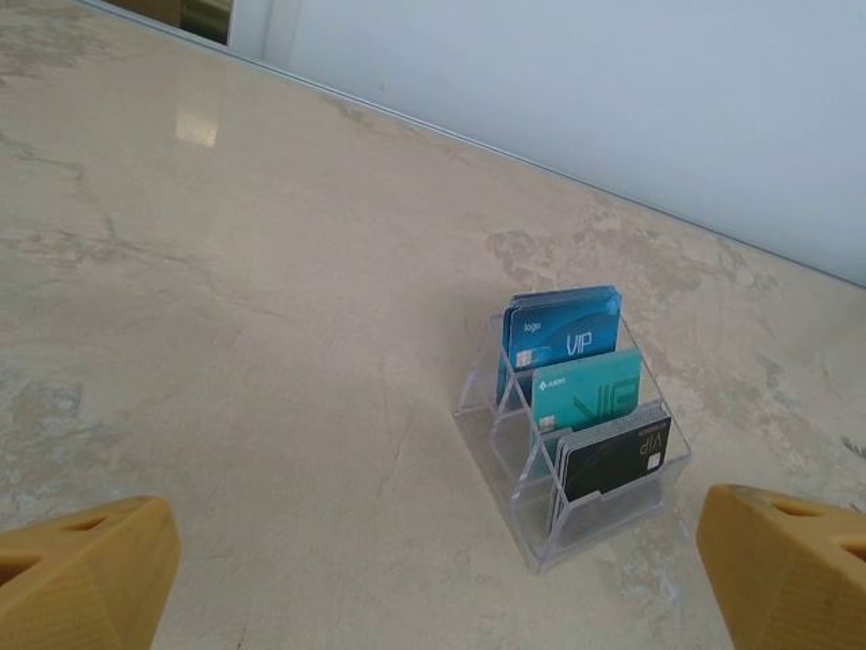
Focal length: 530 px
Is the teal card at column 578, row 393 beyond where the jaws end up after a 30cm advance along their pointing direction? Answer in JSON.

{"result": false}

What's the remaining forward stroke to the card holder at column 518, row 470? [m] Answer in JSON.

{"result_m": 0.149}

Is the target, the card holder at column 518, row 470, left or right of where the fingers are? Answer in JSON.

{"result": "right"}

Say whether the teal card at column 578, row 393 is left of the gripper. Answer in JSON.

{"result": false}

